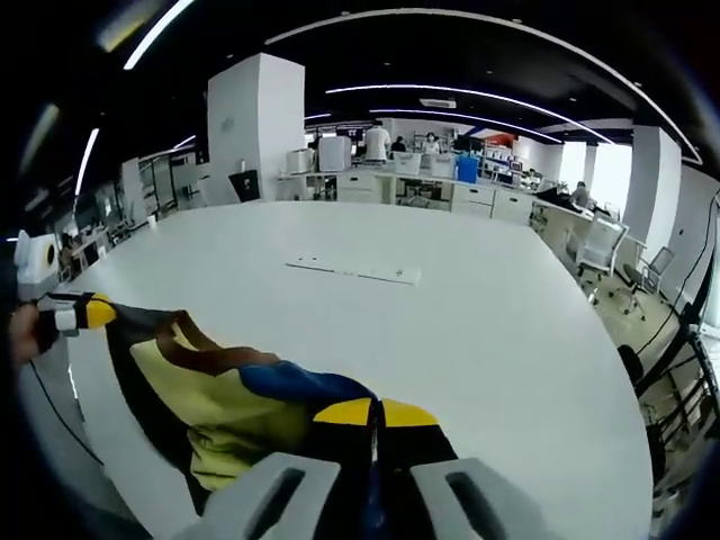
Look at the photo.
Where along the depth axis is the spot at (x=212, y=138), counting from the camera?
2.209 m, roughly.
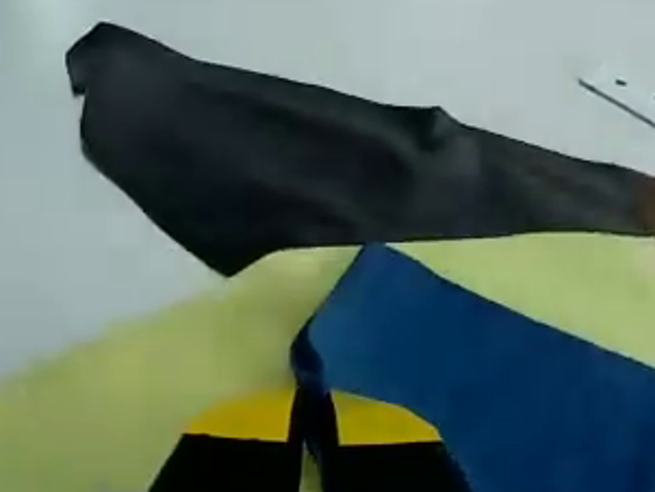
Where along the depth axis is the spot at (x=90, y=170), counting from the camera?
0.218 m, roughly.
